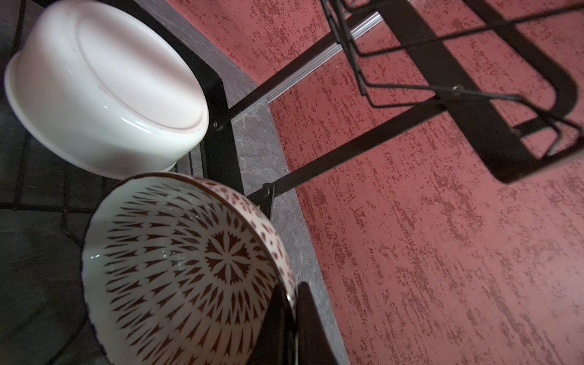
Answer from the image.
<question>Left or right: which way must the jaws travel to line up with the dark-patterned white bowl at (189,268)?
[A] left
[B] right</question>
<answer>A</answer>
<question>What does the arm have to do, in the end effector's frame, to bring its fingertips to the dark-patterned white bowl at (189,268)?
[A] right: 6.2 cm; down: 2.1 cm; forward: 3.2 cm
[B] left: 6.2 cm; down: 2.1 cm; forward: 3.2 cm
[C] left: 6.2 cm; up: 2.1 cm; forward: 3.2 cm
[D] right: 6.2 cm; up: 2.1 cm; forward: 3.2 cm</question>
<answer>B</answer>
